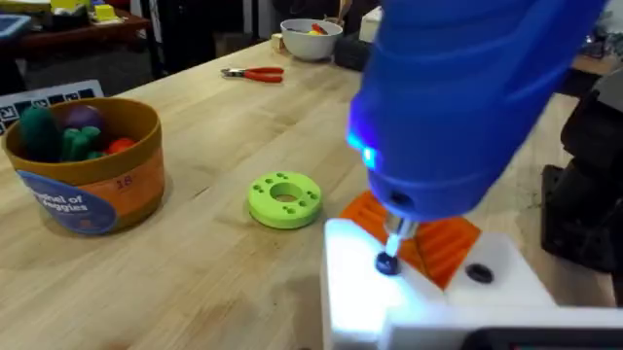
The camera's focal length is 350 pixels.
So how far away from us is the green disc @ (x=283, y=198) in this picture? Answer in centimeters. About 43.6 cm.
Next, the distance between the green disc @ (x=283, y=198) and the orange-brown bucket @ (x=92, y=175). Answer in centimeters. About 20.3 cm.
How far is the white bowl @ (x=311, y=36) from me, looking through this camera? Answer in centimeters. About 80.3 cm.
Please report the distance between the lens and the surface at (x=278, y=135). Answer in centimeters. About 57.0 cm.
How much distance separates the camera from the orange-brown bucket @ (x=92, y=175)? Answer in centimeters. About 32.1 cm.
